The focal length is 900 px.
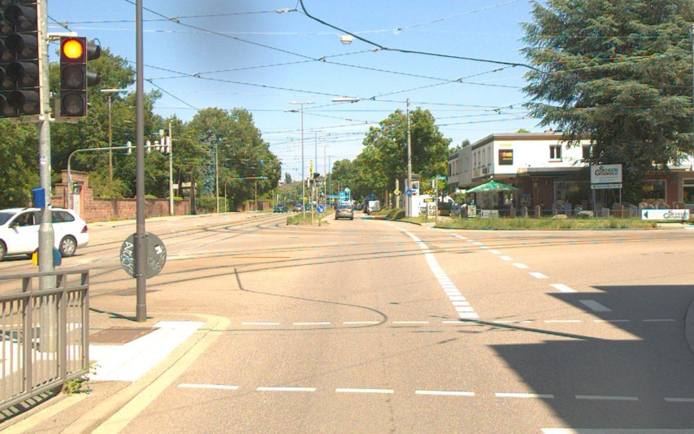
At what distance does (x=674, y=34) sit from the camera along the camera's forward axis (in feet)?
200

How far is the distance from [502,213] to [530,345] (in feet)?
197

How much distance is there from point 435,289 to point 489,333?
5.28 m

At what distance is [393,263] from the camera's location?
23.2 metres

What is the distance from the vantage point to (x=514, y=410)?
6.90 m

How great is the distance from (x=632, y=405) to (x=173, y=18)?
51.4 feet

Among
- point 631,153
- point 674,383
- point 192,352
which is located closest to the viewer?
point 674,383

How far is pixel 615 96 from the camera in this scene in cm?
5720

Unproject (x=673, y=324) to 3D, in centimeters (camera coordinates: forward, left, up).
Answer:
(1132, -417, -131)

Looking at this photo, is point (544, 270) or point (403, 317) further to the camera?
point (544, 270)

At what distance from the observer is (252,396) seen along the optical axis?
754cm

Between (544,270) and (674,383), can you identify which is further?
(544,270)

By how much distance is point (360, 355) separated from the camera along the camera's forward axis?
30.5 ft

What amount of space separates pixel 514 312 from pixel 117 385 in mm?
6497

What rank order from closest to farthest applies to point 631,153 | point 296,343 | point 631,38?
point 296,343 < point 631,38 < point 631,153

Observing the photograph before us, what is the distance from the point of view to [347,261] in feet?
78.2

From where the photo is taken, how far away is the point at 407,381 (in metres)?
7.96

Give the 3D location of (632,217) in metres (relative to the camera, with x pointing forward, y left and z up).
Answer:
(58.48, -18.83, -0.01)

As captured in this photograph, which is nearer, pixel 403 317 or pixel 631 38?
pixel 403 317

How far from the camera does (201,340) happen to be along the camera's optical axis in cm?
1036

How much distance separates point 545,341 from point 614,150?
2118 inches

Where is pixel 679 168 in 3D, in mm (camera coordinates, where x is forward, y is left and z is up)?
(69871, -26236, 3616)

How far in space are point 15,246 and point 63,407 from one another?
20.9m
